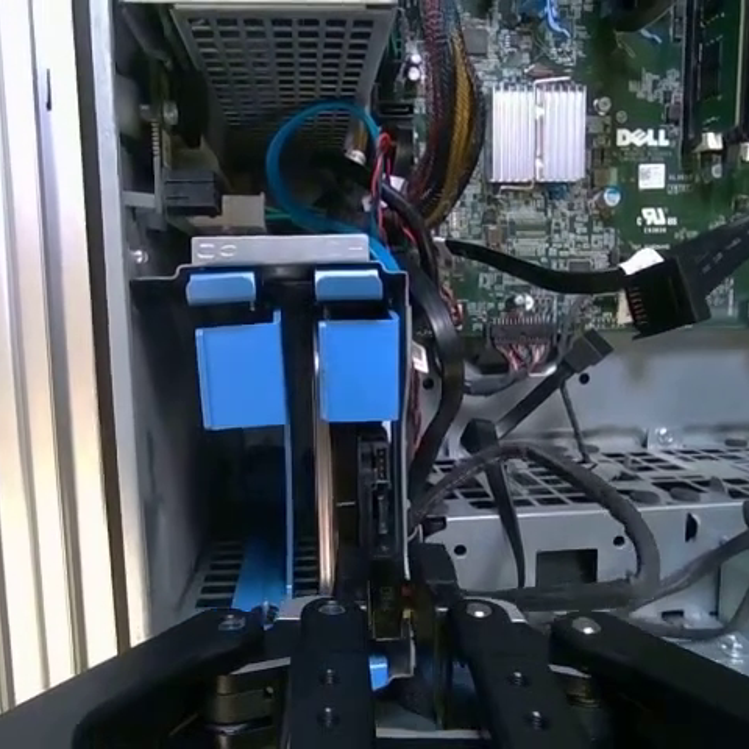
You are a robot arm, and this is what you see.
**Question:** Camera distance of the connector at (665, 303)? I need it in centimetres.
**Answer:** 12.5

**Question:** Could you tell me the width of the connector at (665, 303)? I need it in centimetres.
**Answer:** 1.3

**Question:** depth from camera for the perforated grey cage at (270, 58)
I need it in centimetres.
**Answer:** 16.4

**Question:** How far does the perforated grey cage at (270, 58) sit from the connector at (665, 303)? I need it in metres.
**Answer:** 0.117

